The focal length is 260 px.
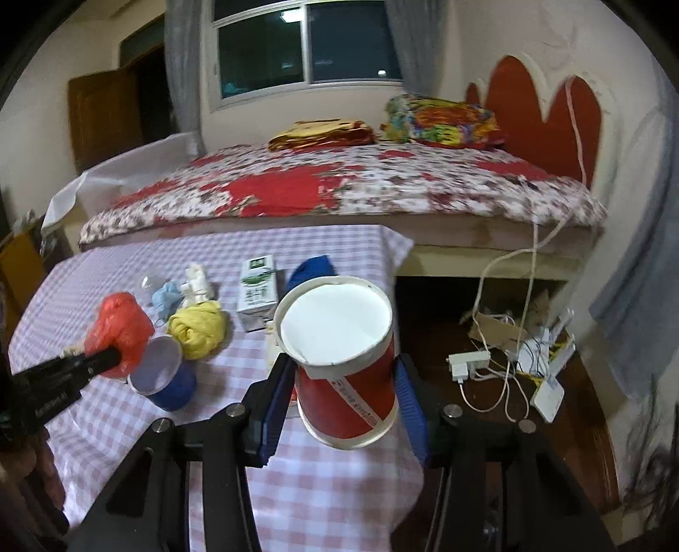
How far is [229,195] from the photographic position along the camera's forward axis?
597 mm

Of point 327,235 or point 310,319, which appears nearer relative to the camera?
point 310,319

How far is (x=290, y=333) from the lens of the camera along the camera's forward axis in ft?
0.361

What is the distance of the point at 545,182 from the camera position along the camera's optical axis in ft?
1.805

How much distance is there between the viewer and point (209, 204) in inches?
23.33

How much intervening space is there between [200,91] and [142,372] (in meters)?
2.480

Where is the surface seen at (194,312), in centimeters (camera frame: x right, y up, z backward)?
(-18.8, -2.5, -29.2)

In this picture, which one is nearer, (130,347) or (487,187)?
(130,347)

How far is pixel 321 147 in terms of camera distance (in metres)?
1.036

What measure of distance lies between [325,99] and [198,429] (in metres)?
2.214

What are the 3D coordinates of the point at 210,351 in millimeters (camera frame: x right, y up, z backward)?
(-175, -78, -307)

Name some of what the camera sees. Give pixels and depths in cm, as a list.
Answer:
- red paper cup [343, 369]: 9.9 cm

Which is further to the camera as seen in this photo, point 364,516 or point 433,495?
point 433,495

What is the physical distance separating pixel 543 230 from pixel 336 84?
6.225 ft

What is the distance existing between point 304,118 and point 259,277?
1940 millimetres

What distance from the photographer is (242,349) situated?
1.008 feet

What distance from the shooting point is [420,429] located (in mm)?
73

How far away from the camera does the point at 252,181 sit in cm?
62.9
